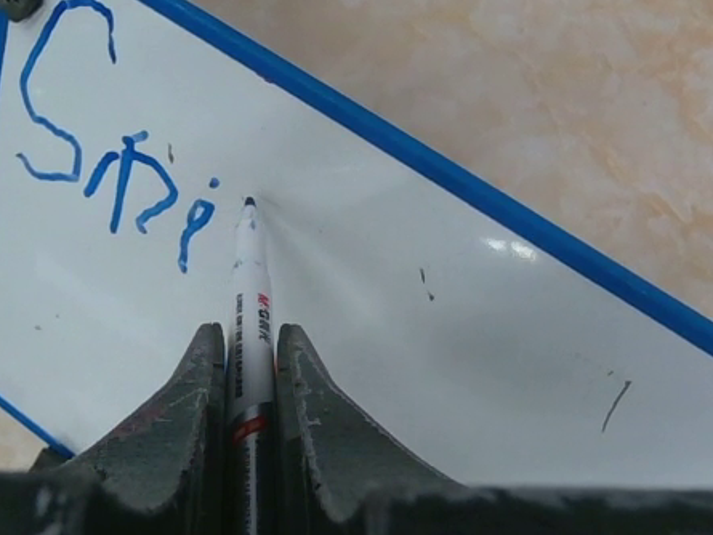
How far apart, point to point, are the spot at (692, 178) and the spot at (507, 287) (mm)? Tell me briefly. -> Measured point to point, the spot at (692, 178) and the spot at (507, 287) are 242 mm apart.
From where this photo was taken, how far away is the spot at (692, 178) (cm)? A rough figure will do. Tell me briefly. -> Measured from the camera, the spot at (692, 178) is 38 cm away.
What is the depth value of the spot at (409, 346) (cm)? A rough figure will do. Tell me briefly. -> The spot at (409, 346) sits 21 cm from the camera.
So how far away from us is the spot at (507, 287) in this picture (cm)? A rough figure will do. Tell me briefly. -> The camera is separated from the spot at (507, 287) by 19 cm.
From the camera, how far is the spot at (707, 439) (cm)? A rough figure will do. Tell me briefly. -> From the viewpoint of this photo, the spot at (707, 439) is 19 cm away.
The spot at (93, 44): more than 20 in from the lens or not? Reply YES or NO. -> NO
